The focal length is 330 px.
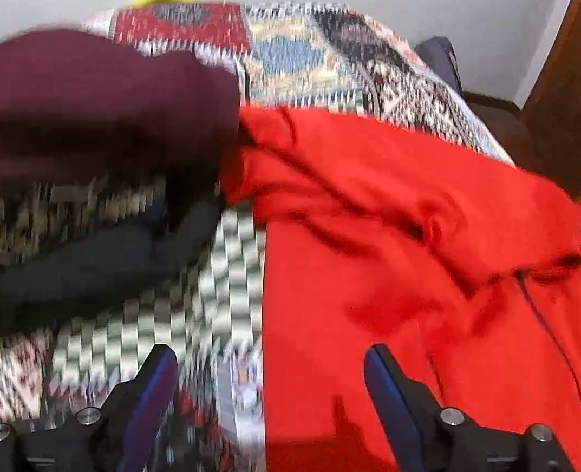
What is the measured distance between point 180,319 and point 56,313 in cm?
11.2

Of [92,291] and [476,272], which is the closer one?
[92,291]

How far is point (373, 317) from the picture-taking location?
0.764 feet

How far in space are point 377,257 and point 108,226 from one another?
20.2 cm

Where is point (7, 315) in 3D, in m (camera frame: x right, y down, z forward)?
(-0.227, 0.059, 0.189)

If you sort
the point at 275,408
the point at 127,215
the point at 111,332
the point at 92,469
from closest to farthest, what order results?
1. the point at 92,469
2. the point at 275,408
3. the point at 127,215
4. the point at 111,332

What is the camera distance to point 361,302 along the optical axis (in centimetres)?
23.9

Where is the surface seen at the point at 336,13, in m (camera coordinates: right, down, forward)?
(0.106, -0.487, 0.602)

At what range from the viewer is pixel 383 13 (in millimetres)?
1215

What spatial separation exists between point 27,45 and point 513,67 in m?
2.262

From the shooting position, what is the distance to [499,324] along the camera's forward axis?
9.82 inches

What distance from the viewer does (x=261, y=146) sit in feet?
0.950

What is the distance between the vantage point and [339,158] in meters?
0.290

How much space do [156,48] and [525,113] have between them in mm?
2188

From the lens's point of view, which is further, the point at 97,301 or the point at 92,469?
the point at 97,301

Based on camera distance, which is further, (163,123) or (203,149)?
(203,149)

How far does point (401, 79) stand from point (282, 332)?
1.578 feet

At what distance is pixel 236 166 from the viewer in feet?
0.944

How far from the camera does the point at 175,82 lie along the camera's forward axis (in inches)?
7.33

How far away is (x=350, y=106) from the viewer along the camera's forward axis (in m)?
0.444

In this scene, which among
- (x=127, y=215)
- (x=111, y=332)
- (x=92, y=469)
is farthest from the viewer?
(x=111, y=332)

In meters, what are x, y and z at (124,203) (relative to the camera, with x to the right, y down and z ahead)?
(-0.111, -0.024, 0.203)

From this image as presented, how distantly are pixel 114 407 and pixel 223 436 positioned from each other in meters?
0.134
